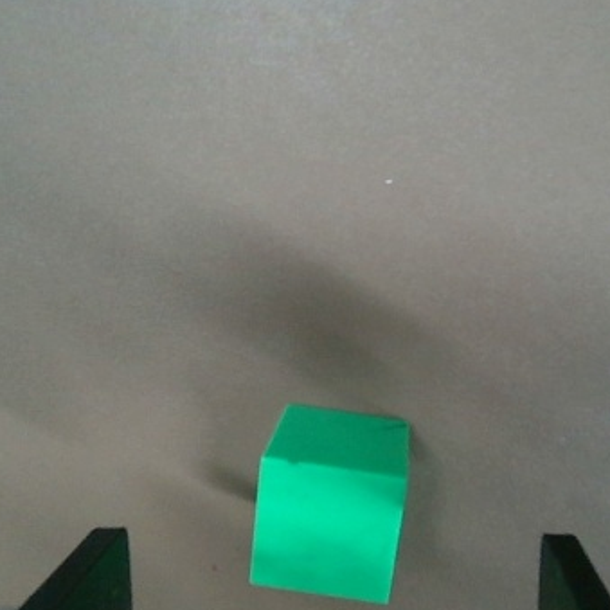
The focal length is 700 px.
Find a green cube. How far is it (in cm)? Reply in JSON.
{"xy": [330, 504], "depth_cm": 15.0}
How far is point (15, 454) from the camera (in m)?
0.191
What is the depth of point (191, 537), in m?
0.193
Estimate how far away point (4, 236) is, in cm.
17.8
